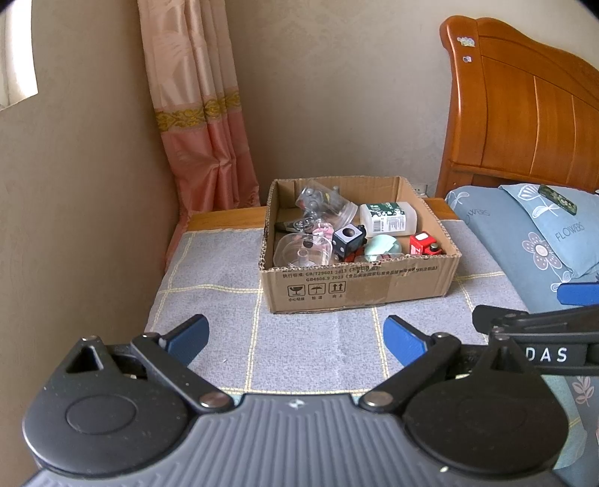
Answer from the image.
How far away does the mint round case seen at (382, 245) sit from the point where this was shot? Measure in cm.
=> 38.7 centimetres
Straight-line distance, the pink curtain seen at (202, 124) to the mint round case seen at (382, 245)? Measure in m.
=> 0.526 metres
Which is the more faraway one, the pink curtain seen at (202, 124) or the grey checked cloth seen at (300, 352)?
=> The pink curtain
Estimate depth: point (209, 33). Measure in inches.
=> 20.2 inches
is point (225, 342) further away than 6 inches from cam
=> Yep
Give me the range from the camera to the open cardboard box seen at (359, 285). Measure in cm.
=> 32.2 centimetres
